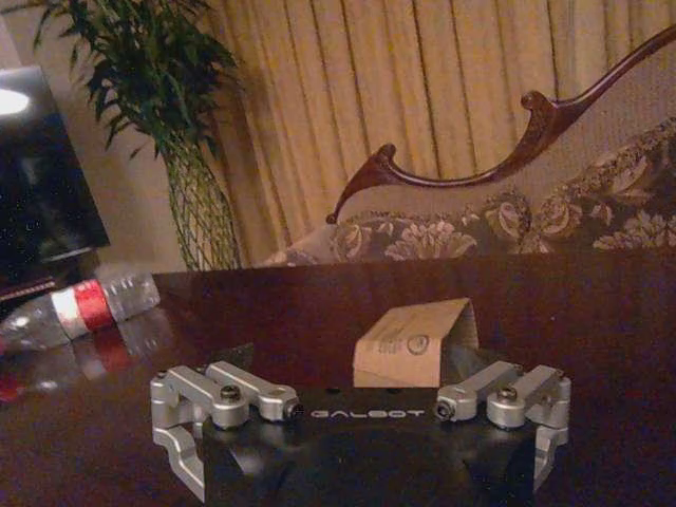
- The floral sofa at (496, 217) — depth (metres)?
- 1.35m
- What depth does the camera see the dark glossy table at (549, 318) at (metres)?
- 0.33m
- Say the depth of the small tan box at (414, 344). Measure in metres.
- 0.23m
- Could you check if the potted plant at (160, 117) is closer to the camera than 4m? Yes or no?
- yes
- Say how far the point at (71, 104) is from the point at (276, 308). Measure in metres.
- 2.58m
- As seen in the photo, which lies farther from the camera: the point at (146, 107) or the point at (71, 104)?
- the point at (71, 104)
